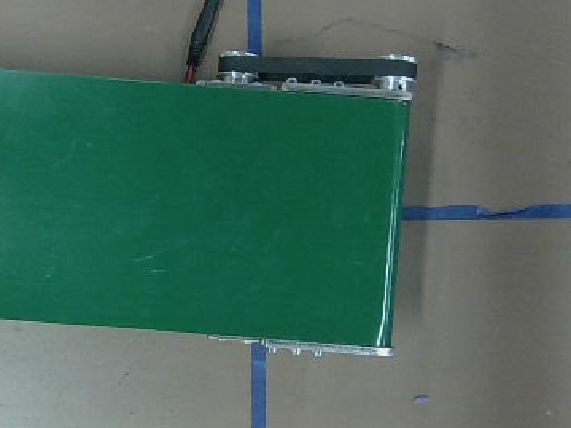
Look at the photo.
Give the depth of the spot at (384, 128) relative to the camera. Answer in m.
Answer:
0.450 metres
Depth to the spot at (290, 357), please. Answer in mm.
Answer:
511 millimetres
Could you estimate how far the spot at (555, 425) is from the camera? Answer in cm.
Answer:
52.9 centimetres
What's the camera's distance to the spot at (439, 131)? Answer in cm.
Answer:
52.4 centimetres
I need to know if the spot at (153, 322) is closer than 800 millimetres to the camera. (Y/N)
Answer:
Y
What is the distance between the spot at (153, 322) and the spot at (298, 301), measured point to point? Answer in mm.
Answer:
88 millimetres
